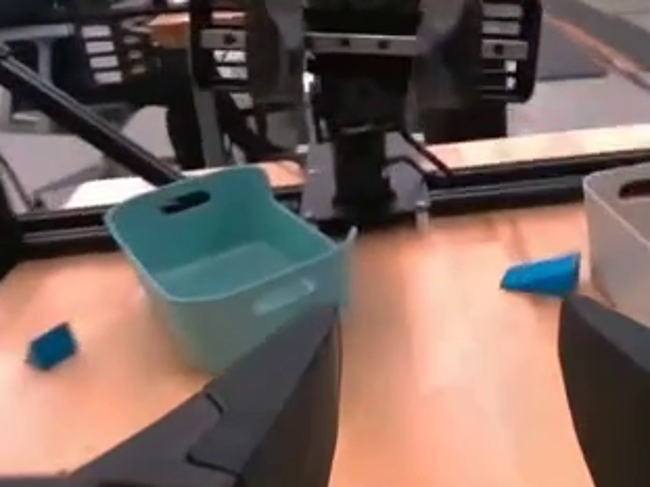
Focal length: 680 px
Q1. How far off is the spot at pixel x=237, y=439 from whoever took this picture? Answer in a sentence.
A1. By my estimate, the spot at pixel x=237, y=439 is 6 cm from the camera.

Q2. For the spot at pixel x=502, y=230 and the spot at pixel x=444, y=59, whose distance to the camera is larger? Answer in a sentence.
A2. In terms of distance to the camera, between the spot at pixel x=502, y=230 and the spot at pixel x=444, y=59 the larger belongs to the spot at pixel x=502, y=230.

Q3. I need the actual distance from the spot at pixel x=500, y=170 to the spot at pixel x=237, y=439, not the on-screen one. Answer in a sentence.
A3. Measured in 3D, the distance from the spot at pixel x=500, y=170 to the spot at pixel x=237, y=439 is 67 cm.

Q4. Not the pixel distance, the real one: how far is the spot at pixel x=174, y=90 from the spot at pixel x=502, y=230? Answer in a sentence.
A4. The direct distance between the spot at pixel x=174, y=90 and the spot at pixel x=502, y=230 works out to 155 cm.

Q5. what is distance of the spot at pixel x=500, y=170 to the camera
Answer in a sentence.
A5. The spot at pixel x=500, y=170 appears at a camera distance of 69 cm.

Q6. distance from the spot at pixel x=444, y=59 to the spot at pixel x=642, y=176? Answer in a sentence.
A6. The distance separating the spot at pixel x=444, y=59 and the spot at pixel x=642, y=176 is roughly 28 cm.

Q7. The spot at pixel x=212, y=276: more than 30 cm from the lens or not? Answer yes or no.
A7. yes

